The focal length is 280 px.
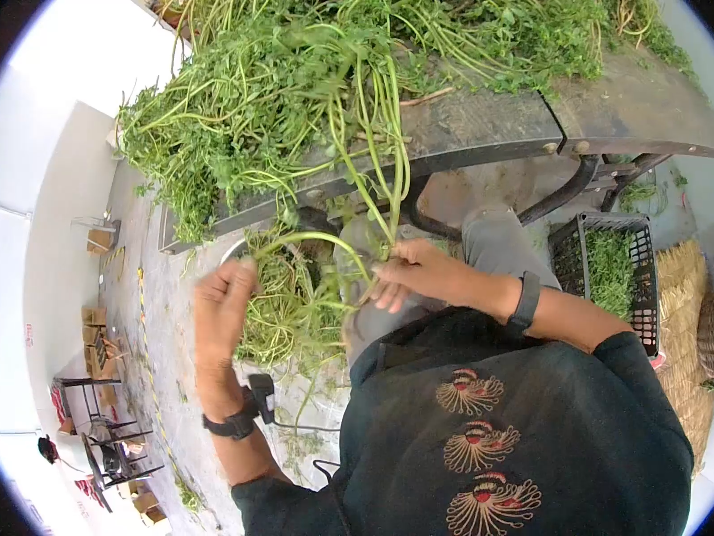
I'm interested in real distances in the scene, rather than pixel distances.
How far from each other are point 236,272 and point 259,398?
0.527 ft

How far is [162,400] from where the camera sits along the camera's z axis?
4.777ft

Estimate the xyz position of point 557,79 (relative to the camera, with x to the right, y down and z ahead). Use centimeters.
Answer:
(29.3, -28.6, 25.3)

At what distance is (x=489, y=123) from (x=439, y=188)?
85.2 centimetres

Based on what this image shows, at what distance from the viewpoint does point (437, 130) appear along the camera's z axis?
11.61 inches

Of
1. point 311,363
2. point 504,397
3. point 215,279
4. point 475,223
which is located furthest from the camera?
point 311,363

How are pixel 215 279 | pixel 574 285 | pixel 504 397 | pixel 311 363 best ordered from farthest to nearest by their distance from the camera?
pixel 311 363 → pixel 574 285 → pixel 215 279 → pixel 504 397

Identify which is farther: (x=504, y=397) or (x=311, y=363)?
(x=311, y=363)

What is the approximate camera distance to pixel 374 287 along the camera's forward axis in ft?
1.135

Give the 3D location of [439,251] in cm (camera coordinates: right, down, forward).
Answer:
(8.9, -1.8, 29.1)

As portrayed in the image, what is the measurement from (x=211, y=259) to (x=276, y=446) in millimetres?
1063

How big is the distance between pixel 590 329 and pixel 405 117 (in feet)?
1.116

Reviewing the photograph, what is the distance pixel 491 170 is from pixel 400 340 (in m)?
0.936

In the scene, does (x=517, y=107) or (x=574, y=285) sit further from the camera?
(x=574, y=285)

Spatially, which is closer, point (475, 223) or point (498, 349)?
point (498, 349)

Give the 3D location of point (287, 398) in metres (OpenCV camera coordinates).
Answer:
(-0.325, 0.592, 1.128)

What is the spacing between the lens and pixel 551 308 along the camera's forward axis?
239 millimetres

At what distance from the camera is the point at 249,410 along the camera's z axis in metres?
0.269

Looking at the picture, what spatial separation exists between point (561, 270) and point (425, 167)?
836 mm

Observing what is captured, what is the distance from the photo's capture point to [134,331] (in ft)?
5.369

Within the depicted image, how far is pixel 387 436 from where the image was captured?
0.216m

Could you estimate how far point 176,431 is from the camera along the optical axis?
4.597 feet

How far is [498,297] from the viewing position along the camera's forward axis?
0.867ft
